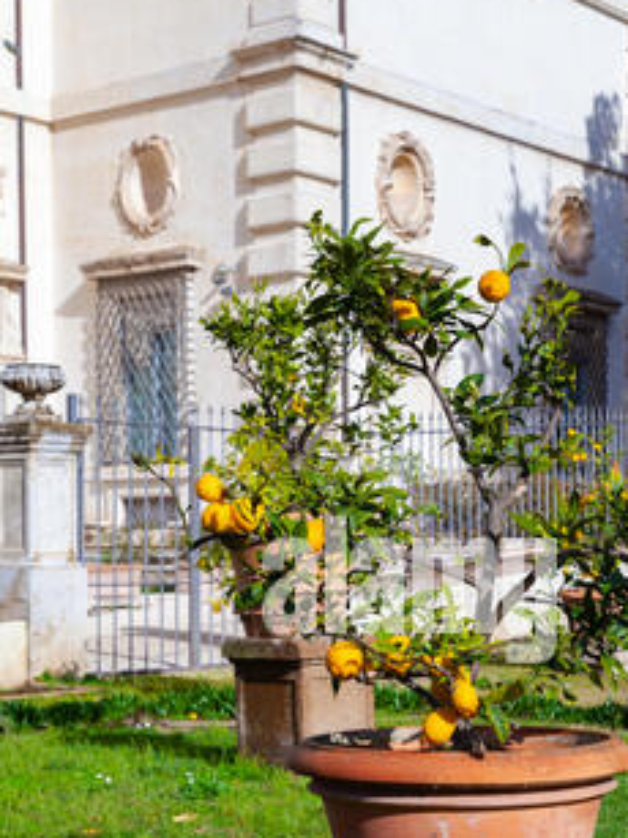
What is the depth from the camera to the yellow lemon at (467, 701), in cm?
337.5
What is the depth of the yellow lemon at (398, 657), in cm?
349.0
